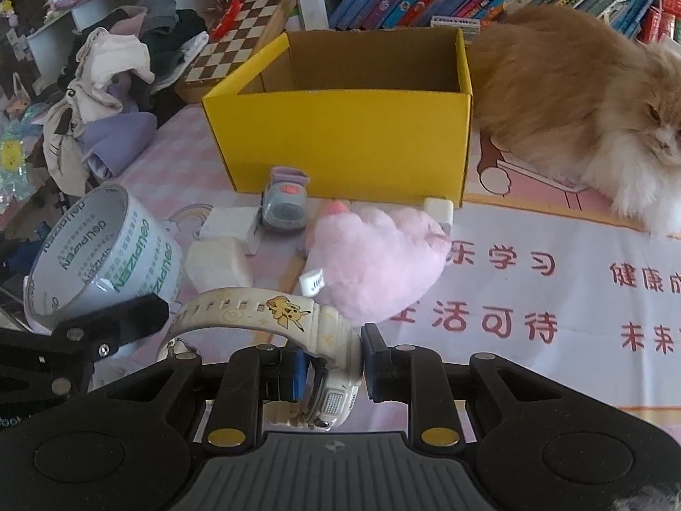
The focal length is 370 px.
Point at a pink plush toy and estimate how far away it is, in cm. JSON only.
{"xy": [378, 260], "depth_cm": 21.2}
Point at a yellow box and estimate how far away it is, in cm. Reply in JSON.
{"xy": [365, 110], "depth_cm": 27.3}
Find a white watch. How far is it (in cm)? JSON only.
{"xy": [316, 328], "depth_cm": 11.9}
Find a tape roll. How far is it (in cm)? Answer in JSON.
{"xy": [105, 271], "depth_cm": 12.4}
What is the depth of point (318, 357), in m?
0.12
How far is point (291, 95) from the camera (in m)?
0.28
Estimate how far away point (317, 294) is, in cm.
21.1
